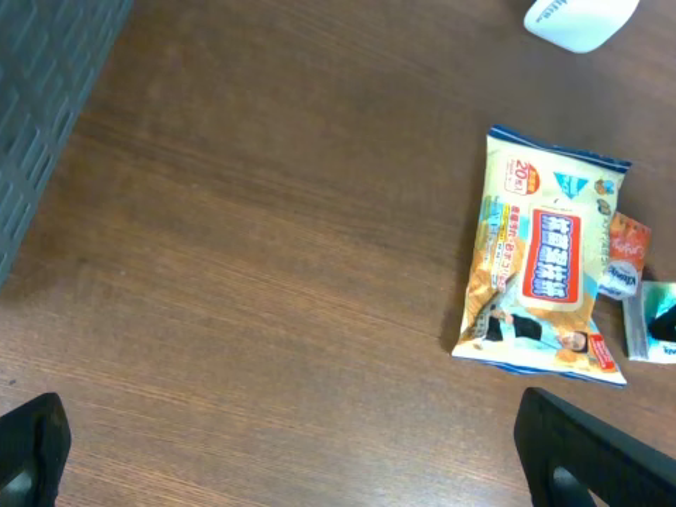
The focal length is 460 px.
Prompt: If a vertical line through the gripper splits the frame and I delete the piece holding the packet at (552, 185), is it the left or right piece that gets deleted?
Response: Right.

Prompt: Which side edge, left or right, could the packet at (552, 185) reach with the shorter sideways trip?
Response: Right.

